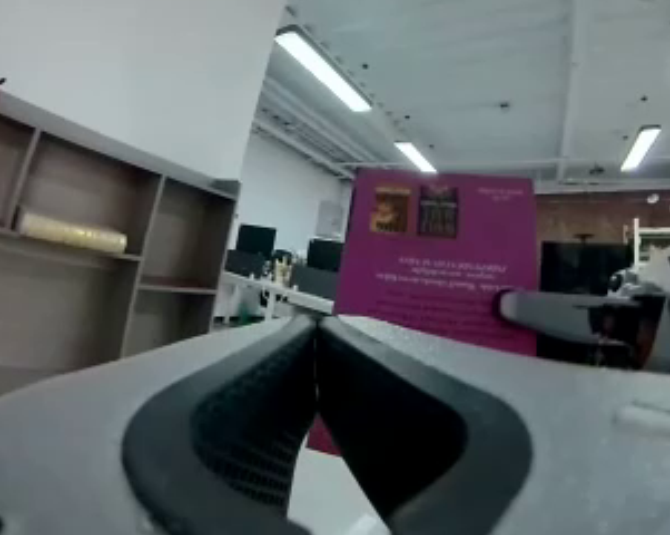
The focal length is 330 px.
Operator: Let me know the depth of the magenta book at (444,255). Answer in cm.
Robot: approximately 27.3 centimeters
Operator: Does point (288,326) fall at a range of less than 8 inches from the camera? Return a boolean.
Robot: true
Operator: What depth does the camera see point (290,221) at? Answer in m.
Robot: approximately 5.407 meters
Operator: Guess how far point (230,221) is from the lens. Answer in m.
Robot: approximately 0.967 meters
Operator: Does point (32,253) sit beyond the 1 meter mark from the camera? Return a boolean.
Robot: false
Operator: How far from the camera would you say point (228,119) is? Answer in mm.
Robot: approximately 1017 millimeters
